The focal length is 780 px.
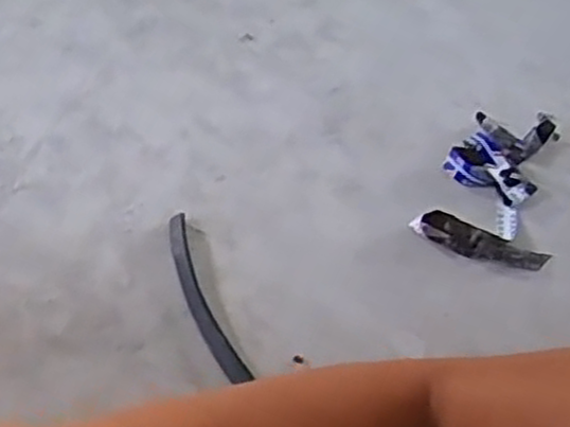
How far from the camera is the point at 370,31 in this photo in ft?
5.38

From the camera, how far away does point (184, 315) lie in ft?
3.60

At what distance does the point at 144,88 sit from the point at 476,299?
74.7cm

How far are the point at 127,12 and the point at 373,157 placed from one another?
0.68 metres

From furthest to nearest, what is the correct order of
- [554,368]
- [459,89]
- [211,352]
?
[459,89] > [211,352] > [554,368]

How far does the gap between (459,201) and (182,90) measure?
0.57 meters

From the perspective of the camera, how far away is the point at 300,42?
1.64 metres

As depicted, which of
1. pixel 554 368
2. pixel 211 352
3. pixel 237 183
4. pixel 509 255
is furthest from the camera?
pixel 237 183

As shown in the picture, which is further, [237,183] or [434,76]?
[434,76]

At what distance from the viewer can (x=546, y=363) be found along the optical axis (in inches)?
14.13

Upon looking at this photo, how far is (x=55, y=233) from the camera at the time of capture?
121.6 centimetres

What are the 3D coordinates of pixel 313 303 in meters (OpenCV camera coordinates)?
(0.040, 0.127, 1.109)

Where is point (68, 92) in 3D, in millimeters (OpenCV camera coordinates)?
(-431, -240, 1557)

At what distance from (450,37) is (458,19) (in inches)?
2.33

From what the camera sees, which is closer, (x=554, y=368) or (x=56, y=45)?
(x=554, y=368)

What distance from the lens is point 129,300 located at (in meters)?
1.12

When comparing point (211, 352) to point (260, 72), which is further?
point (260, 72)

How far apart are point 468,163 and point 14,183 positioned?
2.485ft

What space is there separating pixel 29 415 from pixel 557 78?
109.1 cm

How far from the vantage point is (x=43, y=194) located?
1.29m

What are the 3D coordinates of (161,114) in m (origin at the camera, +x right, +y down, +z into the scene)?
(-0.227, -0.181, 1.438)

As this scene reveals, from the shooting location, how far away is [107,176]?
51.73 inches

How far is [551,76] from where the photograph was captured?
1.48m
